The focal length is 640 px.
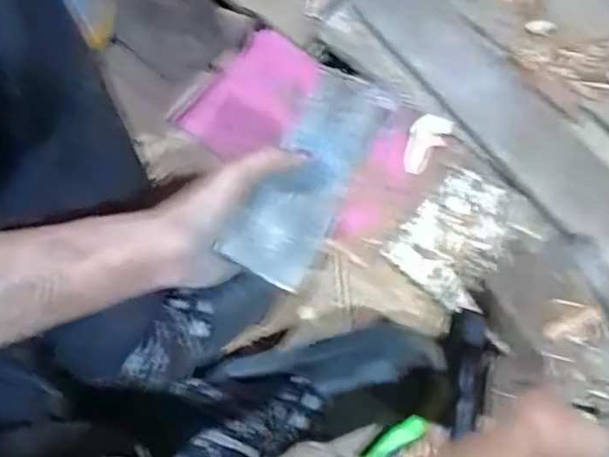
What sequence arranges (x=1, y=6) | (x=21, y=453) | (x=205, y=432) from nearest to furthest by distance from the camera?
(x=21, y=453) → (x=1, y=6) → (x=205, y=432)

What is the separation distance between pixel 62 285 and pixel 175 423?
0.21 meters

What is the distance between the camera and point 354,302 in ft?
2.46

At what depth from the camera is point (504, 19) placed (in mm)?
844

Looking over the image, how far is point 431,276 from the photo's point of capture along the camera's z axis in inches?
29.73

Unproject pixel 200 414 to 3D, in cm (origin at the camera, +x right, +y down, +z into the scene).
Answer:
(-9.5, 16.9, 58.6)

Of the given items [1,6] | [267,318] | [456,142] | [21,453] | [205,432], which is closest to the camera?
[21,453]

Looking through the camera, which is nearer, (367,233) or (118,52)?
(367,233)

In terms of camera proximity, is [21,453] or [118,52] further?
[118,52]

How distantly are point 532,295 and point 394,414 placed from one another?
195 millimetres

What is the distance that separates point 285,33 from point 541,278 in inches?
18.30

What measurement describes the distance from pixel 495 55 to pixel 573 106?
4.90 inches

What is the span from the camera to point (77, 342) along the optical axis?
605 mm

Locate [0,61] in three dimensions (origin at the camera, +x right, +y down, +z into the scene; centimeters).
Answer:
(-21.9, -12.1, 47.0)

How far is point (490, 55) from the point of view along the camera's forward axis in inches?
33.70

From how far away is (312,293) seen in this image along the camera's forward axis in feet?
2.43

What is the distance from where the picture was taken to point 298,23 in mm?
870

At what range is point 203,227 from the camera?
0.45 m

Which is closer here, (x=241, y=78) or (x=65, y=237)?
(x=65, y=237)

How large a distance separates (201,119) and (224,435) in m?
0.43

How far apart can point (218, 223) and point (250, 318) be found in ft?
0.91

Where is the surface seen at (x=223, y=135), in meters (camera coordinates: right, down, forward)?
(-0.106, -0.122, 0.841)

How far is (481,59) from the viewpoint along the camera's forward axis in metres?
0.85
